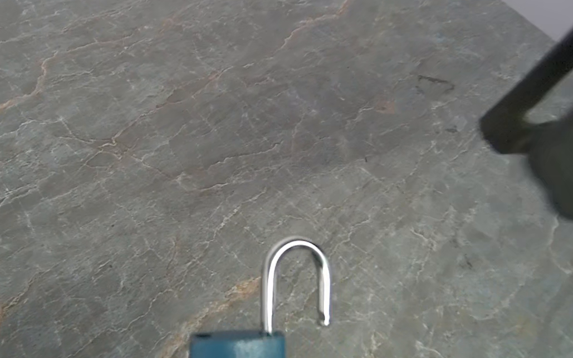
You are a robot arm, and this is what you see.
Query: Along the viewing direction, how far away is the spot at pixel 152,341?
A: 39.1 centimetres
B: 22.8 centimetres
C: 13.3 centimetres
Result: B
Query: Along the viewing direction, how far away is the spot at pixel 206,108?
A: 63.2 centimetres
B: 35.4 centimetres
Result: B
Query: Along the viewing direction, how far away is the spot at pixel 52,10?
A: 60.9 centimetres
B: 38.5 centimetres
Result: B
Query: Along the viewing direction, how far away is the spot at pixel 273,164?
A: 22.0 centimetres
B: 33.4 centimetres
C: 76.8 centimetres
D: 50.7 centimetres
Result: B
